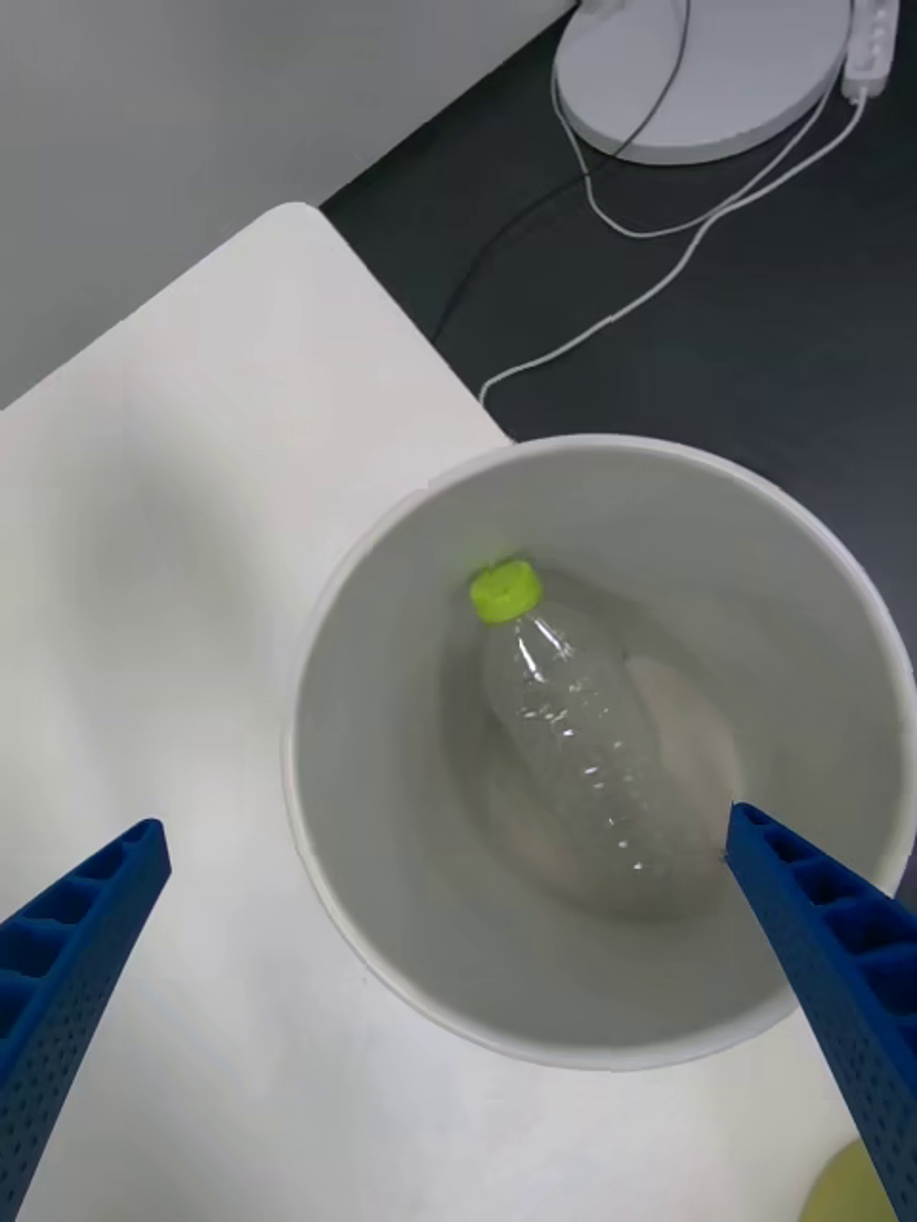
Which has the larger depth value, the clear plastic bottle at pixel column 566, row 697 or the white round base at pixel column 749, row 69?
the white round base

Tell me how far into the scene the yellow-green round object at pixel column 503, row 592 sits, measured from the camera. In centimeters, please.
about 33.3 centimeters

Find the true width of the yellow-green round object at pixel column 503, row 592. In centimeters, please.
about 3.1 centimeters

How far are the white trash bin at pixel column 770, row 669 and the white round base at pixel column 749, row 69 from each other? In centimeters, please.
about 165.5 centimeters

